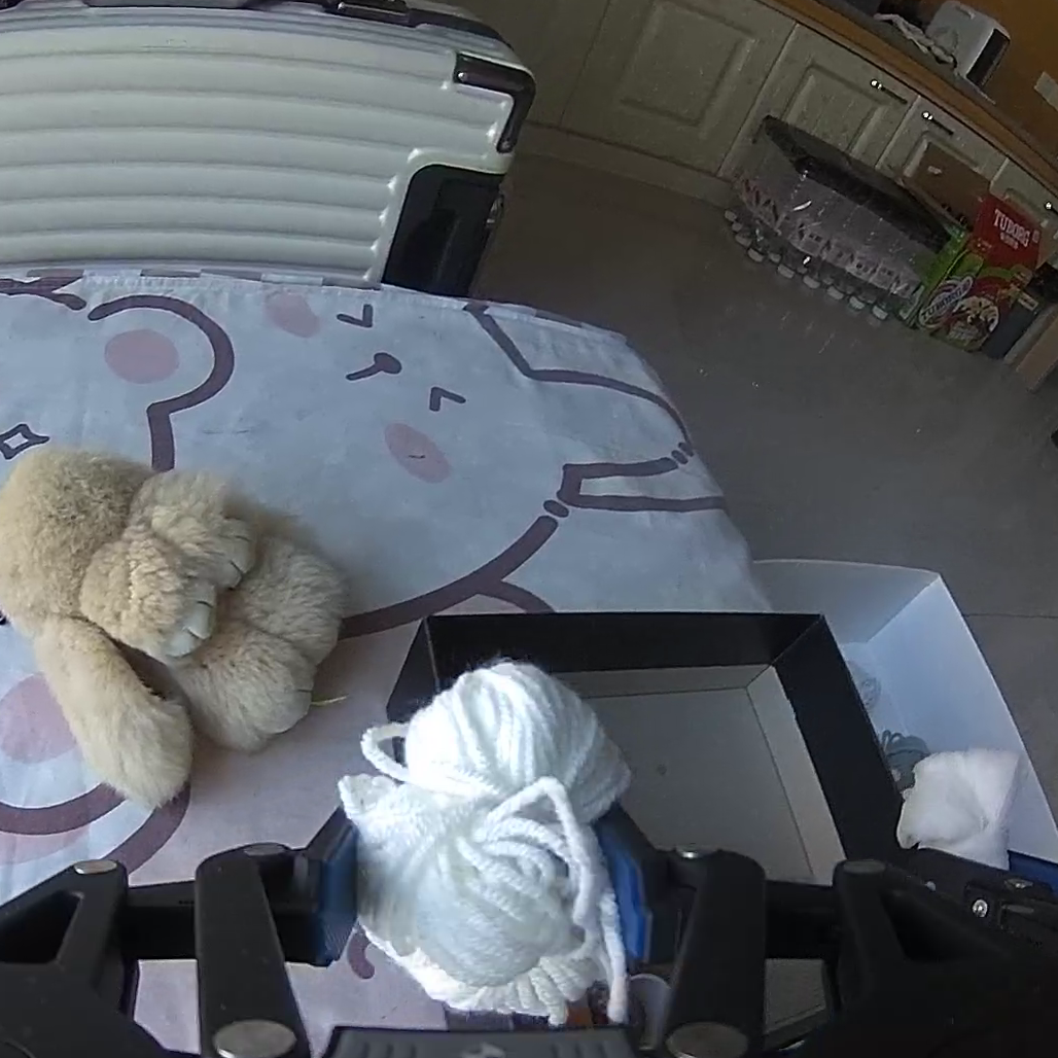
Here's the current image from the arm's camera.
Would making a life-size cutout of the tan plush toy as large as the white yarn ball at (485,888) really is require scaling it down?
A) yes
B) no
Answer: A)
Would the gripper need to open less wide for the tan plush toy than for the white yarn ball?
A) yes
B) no
Answer: B)
Does the tan plush toy fail to be nearer the camera than the white yarn ball?
A) no
B) yes
Answer: B)
If this shot were printed on clear film and looked at from the front, would the tan plush toy appear on the right or left of the white yarn ball?
A) left
B) right
Answer: A)
In which direction, leftward or rightward from the camera, would a sideways sweep of the white yarn ball bring it into contact with the tan plush toy?
A) rightward
B) leftward
Answer: B)
Suppose a leash fixed at the camera lets a toy go as far as the tan plush toy at most. Could the toy get to the white yarn ball?
A) no
B) yes
Answer: B)
